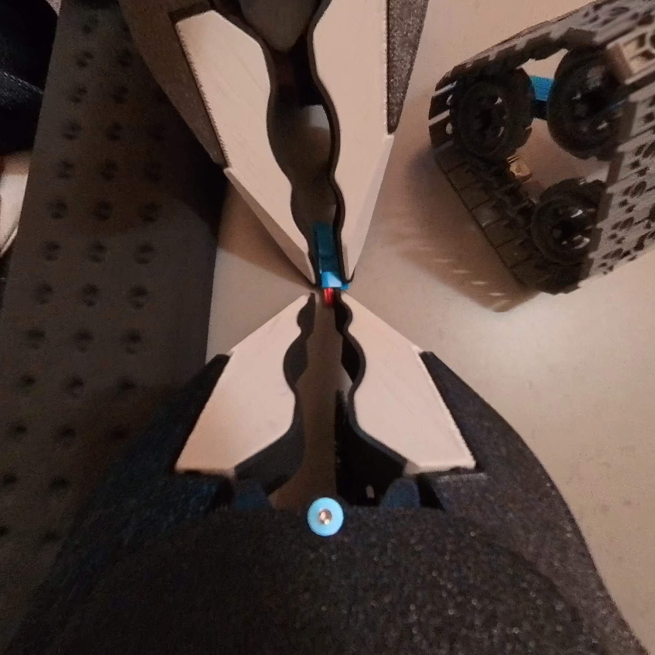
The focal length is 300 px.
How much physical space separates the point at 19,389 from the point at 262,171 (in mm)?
148

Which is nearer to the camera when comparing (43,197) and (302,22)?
(302,22)

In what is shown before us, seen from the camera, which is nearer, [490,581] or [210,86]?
[490,581]

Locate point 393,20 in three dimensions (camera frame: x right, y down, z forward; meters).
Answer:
(0.021, -0.097, 0.093)

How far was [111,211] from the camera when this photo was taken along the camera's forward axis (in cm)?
14.7

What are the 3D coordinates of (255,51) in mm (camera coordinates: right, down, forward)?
(-23, -88, 95)

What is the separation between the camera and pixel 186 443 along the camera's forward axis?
2.69 inches

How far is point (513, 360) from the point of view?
0.147 meters

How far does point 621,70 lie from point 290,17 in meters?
0.104

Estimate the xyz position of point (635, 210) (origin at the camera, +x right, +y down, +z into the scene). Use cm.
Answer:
(10.4, -4.0, 10.0)

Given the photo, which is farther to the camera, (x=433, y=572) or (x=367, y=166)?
(x=367, y=166)

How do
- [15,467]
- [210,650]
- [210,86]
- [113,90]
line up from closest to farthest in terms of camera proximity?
[210,650] → [210,86] → [15,467] → [113,90]

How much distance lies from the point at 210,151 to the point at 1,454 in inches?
6.32

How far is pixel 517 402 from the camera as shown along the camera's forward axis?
0.474 feet

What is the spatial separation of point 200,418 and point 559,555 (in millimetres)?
76

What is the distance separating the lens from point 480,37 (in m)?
0.171

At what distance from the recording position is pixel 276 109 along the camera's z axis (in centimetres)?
17.2

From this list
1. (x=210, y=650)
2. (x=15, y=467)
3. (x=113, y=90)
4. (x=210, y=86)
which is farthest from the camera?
(x=113, y=90)

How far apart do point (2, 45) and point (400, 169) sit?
26.9 centimetres

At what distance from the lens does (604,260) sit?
11.0 cm

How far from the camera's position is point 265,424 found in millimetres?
72

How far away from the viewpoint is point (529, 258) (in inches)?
5.88

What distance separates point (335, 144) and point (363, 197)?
0.071ft
